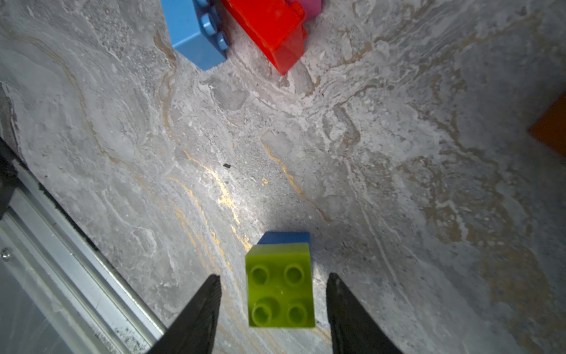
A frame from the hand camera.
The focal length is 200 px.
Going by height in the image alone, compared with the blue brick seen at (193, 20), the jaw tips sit lower.
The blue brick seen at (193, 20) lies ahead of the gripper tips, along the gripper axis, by 3 inches.
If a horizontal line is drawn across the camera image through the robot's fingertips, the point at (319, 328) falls below it.
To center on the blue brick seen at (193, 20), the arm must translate left.
